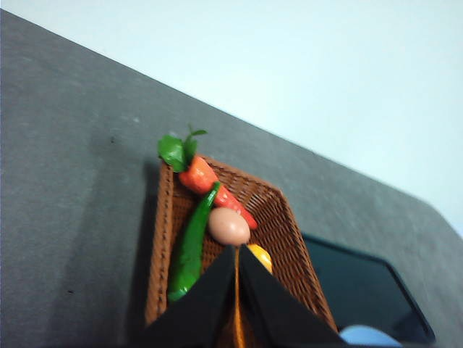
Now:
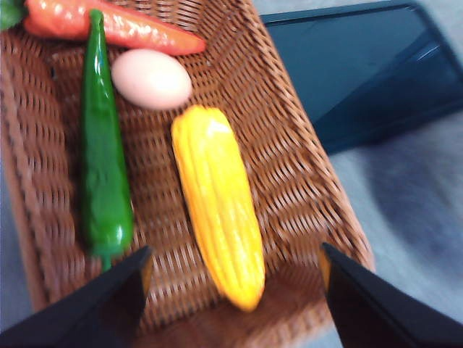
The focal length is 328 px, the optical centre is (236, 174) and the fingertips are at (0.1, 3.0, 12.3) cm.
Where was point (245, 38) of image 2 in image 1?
[285, 227]
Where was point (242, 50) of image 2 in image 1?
[281, 234]
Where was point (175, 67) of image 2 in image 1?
[244, 224]
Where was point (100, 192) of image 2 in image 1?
[189, 264]
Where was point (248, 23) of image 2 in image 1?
[289, 220]
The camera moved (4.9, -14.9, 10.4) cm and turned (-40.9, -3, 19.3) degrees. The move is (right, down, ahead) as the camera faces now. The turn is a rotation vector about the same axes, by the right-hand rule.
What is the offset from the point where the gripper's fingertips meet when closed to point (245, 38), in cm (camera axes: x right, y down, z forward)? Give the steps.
Same point in image 1: (285, 227)
Lens distortion: small
Corrected for the turn = (285, 227) rotated by (40.9, 3, -19.3) degrees = (285, -53)
Shift in y = -53 - 38 = -91 px
Pixels from centre = -53 - 174 = -227 px
Depth = (focal length * move down - pixels from centre * move ahead) / shift = (328 * (-14.9) - (-227) * 10.4) / (-91) = (-4887.2 - (-2360.8)) / (-91) = -2526.4 / (-91) = 27.8 cm
Right of the camera = (x - centre x) * depth / focal length = (245 - 236) * 27.8 / 328 = 0.8 cm
Down from the camera = (y - centre y) * depth / focal length = (38 - 174) * 27.8 / 328 = -11.5 cm
From the fingertips = (right, down, depth) - fingertips = (0.8, -11.5, 27.8) - (0.1, 3.0, 12.3) = (0.7, -14.5, 15.5) cm
If I closed now, would that point be between the fingertips? no
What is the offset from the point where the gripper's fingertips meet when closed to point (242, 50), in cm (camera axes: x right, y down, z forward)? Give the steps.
Same point in image 1: (281, 234)
Lens distortion: small
Corrected for the turn = (281, 234) rotated by (40.9, 3, -19.3) degrees = (283, -42)
Shift in y = -42 - 50 = -92 px
Pixels from centre = -42 - 174 = -216 px
Depth = (focal length * move down - pixels from centre * move ahead) / shift = (328 * (-14.9) - (-216) * 10.4) / (-92) = (-4887.2 - (-2246.4)) / (-92) = -2640.8 / (-92) = 28.7 cm
Right of the camera = (x - centre x) * depth / focal length = (242 - 236) * 28.7 / 328 = 0.5 cm
Down from the camera = (y - centre y) * depth / focal length = (50 - 174) * 28.7 / 328 = -10.8 cm
From the fingertips = (right, down, depth) - fingertips = (0.5, -10.8, 28.7) - (0.1, 3.0, 12.3) = (0.4, -13.8, 16.4) cm
If I closed now, would that point be between the fingertips? no
